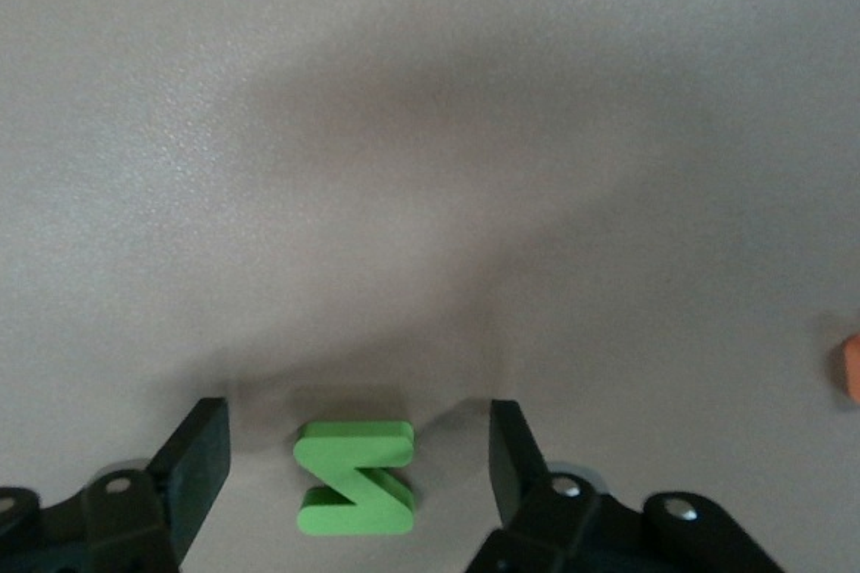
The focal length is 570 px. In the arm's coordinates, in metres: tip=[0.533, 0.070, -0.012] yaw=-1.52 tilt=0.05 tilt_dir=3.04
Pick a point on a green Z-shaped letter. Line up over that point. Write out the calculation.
Green Z-shaped letter: pixel (355, 476)
Spot straight below the gripper: (357, 441)
Error right in the picture: about 0.001 m
Error up in the picture: about -0.004 m
Picture right, in the arm's axes = (cos(yaw), sin(yaw)) = (cos(-1.52), sin(-1.52)) = (0.051, -0.999)
Picture up, in the arm's axes = (-sin(yaw), cos(yaw)) = (0.999, 0.051)
Move = error right * picture right + error up * picture up = 0.001 * (0.051, -0.999) + (-0.004) * (0.999, 0.051) = (-0.004, -0.001) m
Goal = tip + move = (0.533, 0.070) + (-0.004, -0.001) = (0.529, 0.069) m
Length of the move = sqrt((-0.004)^2 + (-0.001)^2) = 0.004 m
Lined up already (within 0.02 m)? 0.004 < 0.02, so yes
